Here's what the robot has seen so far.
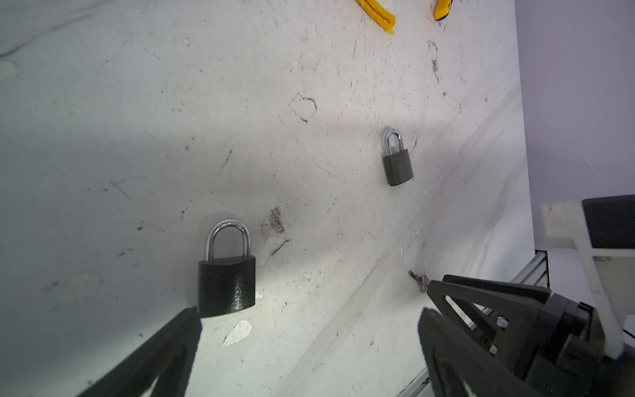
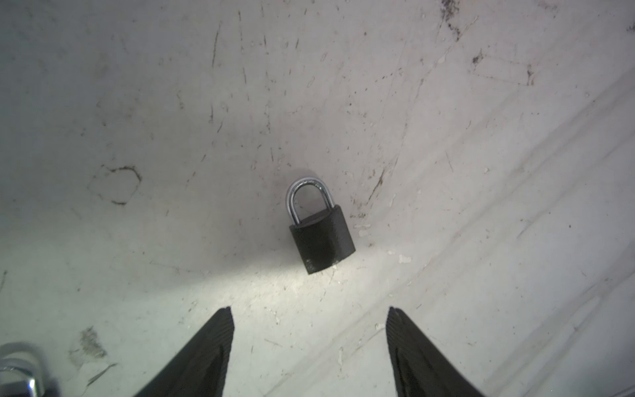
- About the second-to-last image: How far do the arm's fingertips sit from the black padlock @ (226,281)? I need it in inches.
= 2
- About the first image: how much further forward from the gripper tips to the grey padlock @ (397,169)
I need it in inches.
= 6
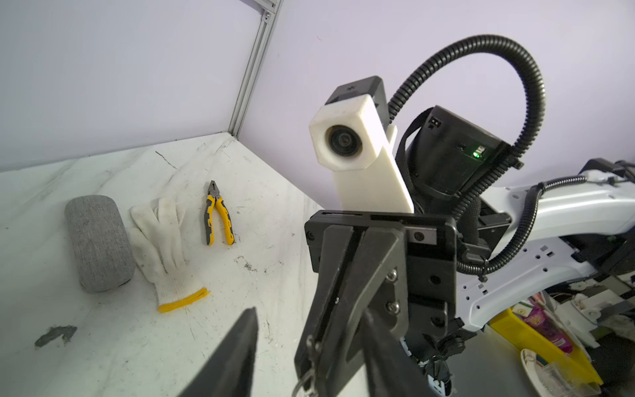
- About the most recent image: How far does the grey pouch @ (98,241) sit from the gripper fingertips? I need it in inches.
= 15
